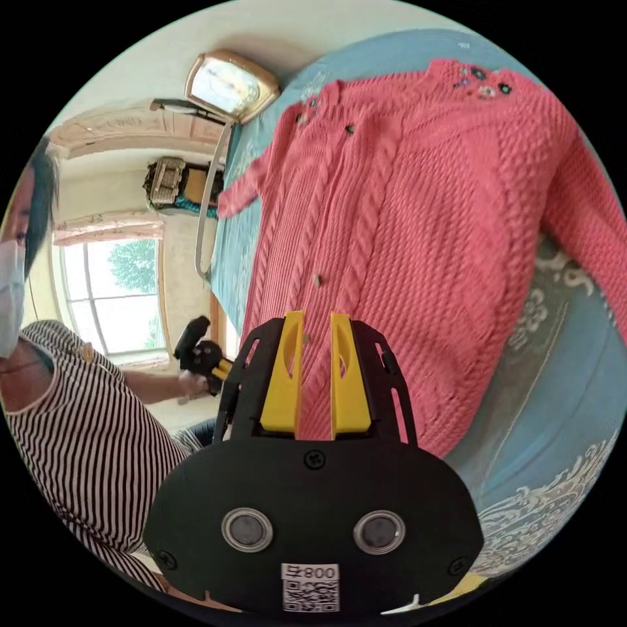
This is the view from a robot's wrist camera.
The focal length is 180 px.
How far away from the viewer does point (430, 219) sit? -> 5.2in
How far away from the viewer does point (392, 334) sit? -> 6.8in
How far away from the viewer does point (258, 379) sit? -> 2.9in
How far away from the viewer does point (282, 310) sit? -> 12.2in
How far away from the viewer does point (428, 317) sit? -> 5.7in
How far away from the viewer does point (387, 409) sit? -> 2.5in
